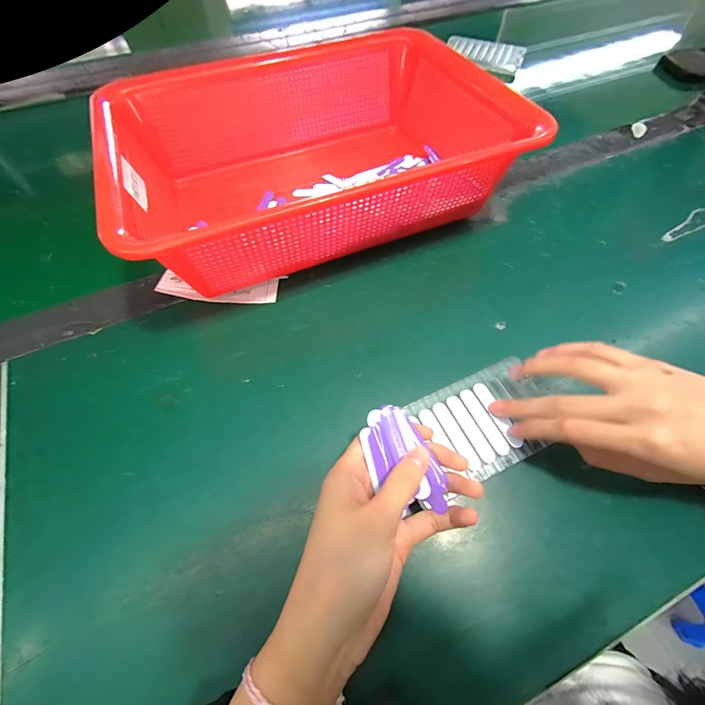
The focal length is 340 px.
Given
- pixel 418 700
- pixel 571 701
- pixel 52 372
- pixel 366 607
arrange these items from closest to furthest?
pixel 366 607 → pixel 418 700 → pixel 52 372 → pixel 571 701

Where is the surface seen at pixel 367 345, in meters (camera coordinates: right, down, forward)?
(0.013, -0.006, 0.285)

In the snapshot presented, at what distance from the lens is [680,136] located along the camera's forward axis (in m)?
0.449

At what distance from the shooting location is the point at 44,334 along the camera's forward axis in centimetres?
29.7

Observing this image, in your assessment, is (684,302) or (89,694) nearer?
(89,694)

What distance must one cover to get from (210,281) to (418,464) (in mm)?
216

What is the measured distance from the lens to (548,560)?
215 millimetres

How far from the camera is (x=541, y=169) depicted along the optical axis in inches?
16.29

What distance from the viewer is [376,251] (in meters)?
0.345

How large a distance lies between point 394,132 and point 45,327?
451 mm

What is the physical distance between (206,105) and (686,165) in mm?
582

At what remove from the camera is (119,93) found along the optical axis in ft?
1.076

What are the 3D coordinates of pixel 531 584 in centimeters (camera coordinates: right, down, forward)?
(11.0, 14.3, 20.9)

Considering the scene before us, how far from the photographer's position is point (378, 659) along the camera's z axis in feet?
0.612

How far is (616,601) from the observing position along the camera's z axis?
207 millimetres

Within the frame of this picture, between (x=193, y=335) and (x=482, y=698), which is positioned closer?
(x=482, y=698)

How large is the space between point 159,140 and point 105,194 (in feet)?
0.570

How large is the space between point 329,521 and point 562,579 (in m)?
0.160

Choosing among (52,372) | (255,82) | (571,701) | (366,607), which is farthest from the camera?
(255,82)

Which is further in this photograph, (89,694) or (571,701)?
(571,701)

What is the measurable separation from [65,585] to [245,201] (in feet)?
1.192

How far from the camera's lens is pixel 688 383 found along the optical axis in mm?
195

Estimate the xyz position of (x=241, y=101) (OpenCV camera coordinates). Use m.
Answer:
(-0.133, -0.301, 0.406)
